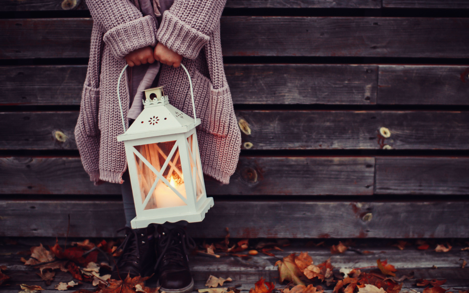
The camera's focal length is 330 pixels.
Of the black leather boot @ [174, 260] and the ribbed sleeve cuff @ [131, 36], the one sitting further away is the black leather boot.
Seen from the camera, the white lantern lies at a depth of 72.4 cm.
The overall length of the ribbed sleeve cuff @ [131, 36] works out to 11.5 cm.
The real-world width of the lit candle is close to 7.5 cm.
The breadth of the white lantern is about 16.1 cm.
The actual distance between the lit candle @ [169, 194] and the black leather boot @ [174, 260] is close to 22.6 cm.
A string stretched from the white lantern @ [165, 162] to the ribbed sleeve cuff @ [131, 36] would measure 29.3 cm.
